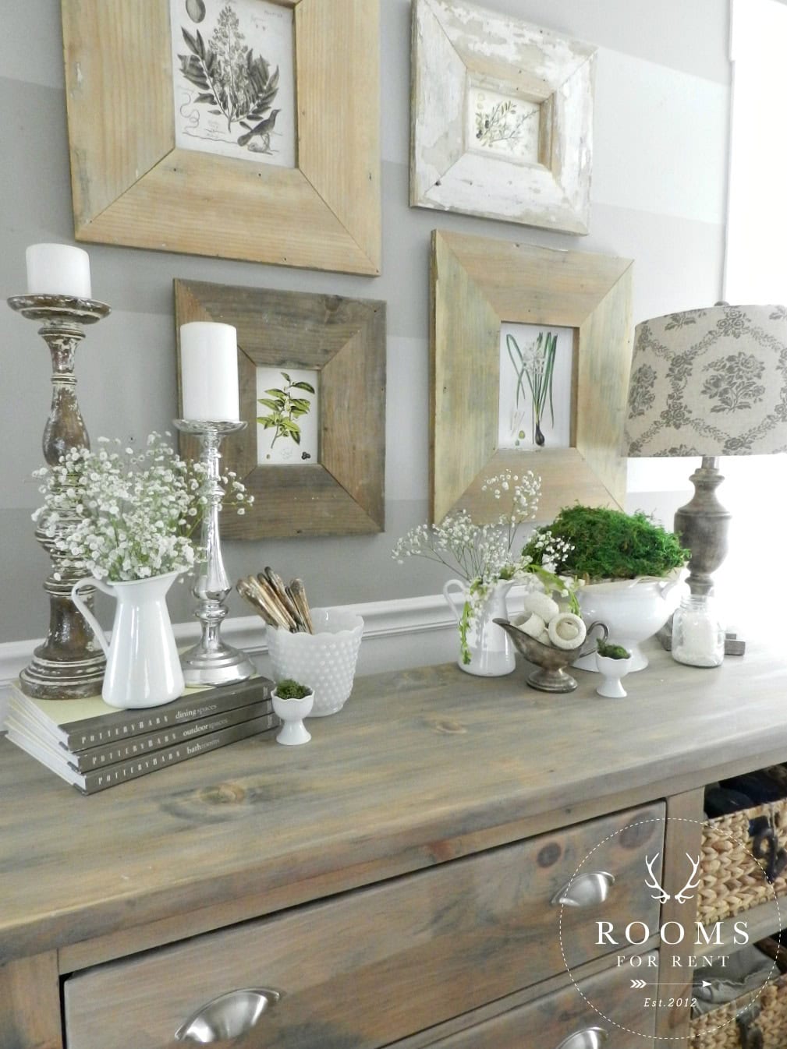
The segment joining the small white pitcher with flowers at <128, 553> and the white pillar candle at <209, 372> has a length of 282 millimetres.
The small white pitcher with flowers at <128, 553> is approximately 250 millimetres in width.
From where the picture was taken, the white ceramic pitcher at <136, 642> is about 1072 millimetres away.
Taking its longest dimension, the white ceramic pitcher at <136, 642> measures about 158 millimetres.
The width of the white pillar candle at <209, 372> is 79 millimetres.
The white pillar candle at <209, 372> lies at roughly 1174 millimetres from the camera.
